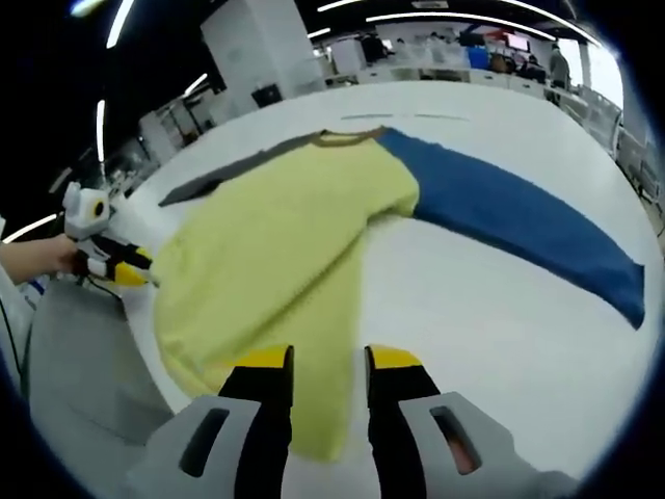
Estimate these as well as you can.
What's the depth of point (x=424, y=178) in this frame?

20.9cm

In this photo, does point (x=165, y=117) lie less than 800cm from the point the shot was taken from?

yes

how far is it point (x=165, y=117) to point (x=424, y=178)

670.8cm

